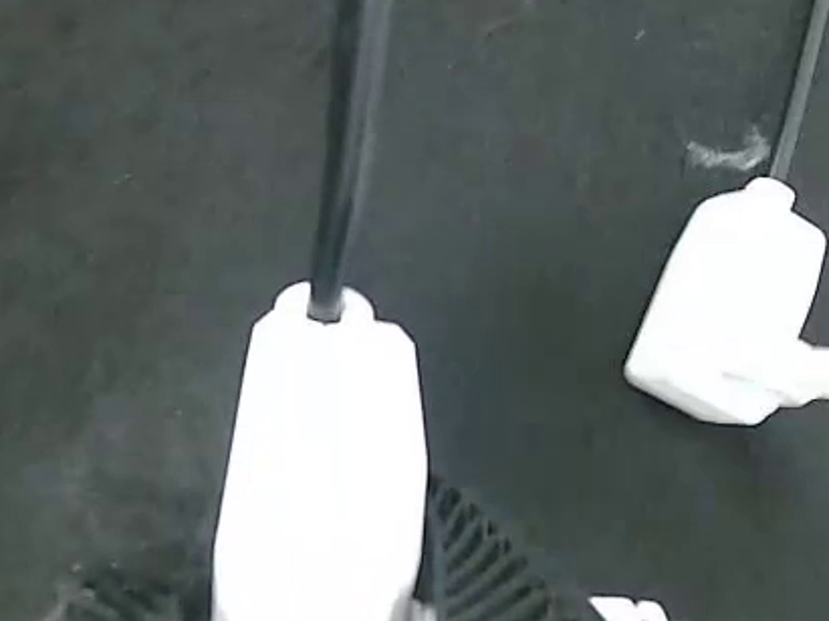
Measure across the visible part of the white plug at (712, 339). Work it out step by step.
Physical size ~ 4.9 cm
Opposite edges: (630, 381), (815, 288)
Apparent size = sqrt((815 - 630)**2 + (381 - 288)**2) = 207 px
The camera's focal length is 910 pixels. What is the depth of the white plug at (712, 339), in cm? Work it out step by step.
Depth = focal length * physical size / apparent size = 910 * 4.9 / 207 = 21.5 cm
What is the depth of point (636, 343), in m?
0.22
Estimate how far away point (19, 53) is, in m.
0.18
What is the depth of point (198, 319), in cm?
19.1
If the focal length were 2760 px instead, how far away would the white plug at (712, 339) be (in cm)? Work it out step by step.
Depth = focal length * physical size / apparent size = 2760 * 4.9 / 207 = 65.3 cm
